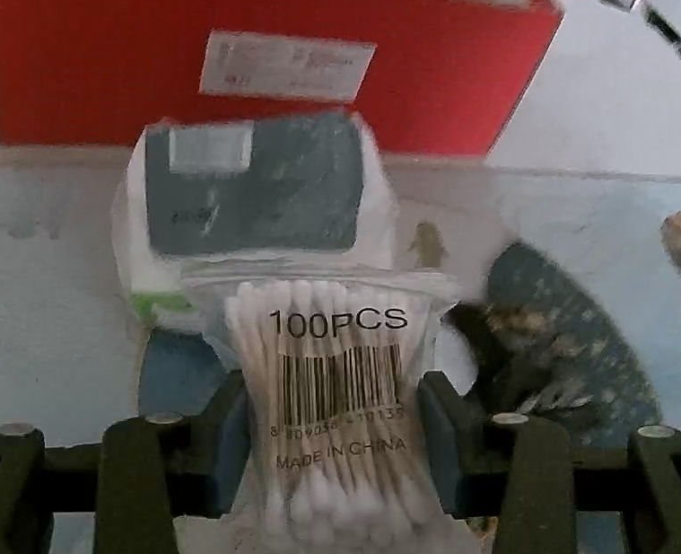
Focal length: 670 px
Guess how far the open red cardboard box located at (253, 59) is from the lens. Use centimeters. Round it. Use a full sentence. Judging by eye, the open red cardboard box located at (253, 59) is 30 cm from the camera.
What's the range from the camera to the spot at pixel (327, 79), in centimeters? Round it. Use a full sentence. The camera sees the spot at pixel (327, 79) at a depth of 32 cm.
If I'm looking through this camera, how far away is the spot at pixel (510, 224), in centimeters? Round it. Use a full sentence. Measured from the camera, the spot at pixel (510, 224) is 37 cm away.
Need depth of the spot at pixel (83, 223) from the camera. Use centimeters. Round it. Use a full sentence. The spot at pixel (83, 223) lies at roughly 29 cm from the camera.
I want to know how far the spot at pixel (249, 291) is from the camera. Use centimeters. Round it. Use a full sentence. The spot at pixel (249, 291) appears at a camera distance of 17 cm.
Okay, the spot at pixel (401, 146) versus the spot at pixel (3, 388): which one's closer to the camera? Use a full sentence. In this photo, of the spot at pixel (401, 146) and the spot at pixel (3, 388), the one closer to the camera is the spot at pixel (3, 388).
